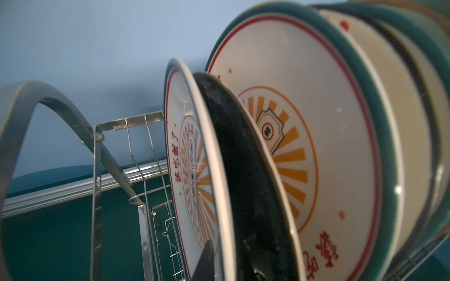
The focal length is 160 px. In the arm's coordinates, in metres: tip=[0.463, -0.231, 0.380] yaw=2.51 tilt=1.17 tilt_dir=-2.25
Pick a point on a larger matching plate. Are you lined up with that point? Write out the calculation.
Larger matching plate: at (316, 97)
Where the gripper would land if lowered straight down: (222, 240)
Gap right in the image ≈ 0.038 m
Gap up in the image ≈ 0.045 m
Image right, in the arm's axes = (cos(yaw), sin(yaw)) = (cos(2.51), sin(2.51)) = (-0.807, 0.590)
Image up, in the arm's axes = (-sin(yaw), cos(yaw)) = (-0.590, -0.807)
Move = gap right * image right + gap up * image up = 0.038 * (-0.807, 0.590) + 0.045 * (-0.590, -0.807) = (-0.057, -0.014) m
New position = tip + move = (0.463, -0.231) + (-0.057, -0.014) = (0.406, -0.245) m
Length of the move = sqrt((-0.057)^2 + (-0.014)^2) = 0.059 m
Lined up (within 0.02 m)? 0.059 >= 0.02, so no
